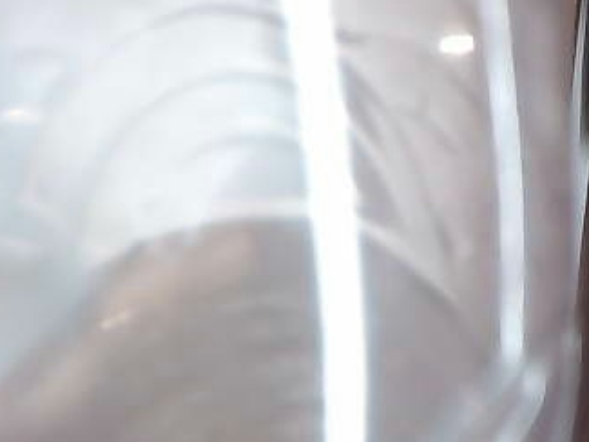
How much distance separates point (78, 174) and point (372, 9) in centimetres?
15.4

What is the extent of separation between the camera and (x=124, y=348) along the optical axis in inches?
10.45

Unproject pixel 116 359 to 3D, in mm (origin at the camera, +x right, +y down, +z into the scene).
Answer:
(-56, 44, 264)

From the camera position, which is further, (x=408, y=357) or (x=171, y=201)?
(x=408, y=357)

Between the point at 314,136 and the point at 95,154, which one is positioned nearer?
the point at 95,154

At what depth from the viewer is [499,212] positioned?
1.490 ft

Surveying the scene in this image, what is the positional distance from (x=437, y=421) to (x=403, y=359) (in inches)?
2.47

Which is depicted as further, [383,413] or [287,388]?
[383,413]

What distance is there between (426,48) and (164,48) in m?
0.154

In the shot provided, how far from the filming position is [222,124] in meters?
0.287

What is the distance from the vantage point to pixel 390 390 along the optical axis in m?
0.403

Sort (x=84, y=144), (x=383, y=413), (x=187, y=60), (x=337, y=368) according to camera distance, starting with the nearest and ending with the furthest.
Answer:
(x=84, y=144) < (x=187, y=60) < (x=337, y=368) < (x=383, y=413)

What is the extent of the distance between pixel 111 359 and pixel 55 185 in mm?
58

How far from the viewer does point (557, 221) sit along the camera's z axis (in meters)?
0.508

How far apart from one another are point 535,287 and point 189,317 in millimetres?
286

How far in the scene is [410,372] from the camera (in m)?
0.415

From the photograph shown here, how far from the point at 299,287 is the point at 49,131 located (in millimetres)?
131

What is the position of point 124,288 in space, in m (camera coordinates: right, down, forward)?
(-0.054, 0.022, 0.264)

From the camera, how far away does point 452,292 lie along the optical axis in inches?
16.93

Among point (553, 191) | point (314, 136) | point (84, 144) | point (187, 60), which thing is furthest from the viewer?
point (553, 191)

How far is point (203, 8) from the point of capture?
274 mm

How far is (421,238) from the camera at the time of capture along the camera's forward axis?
0.398 meters

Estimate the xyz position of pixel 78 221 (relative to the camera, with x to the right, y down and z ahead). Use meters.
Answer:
(-0.064, 0.000, 0.249)
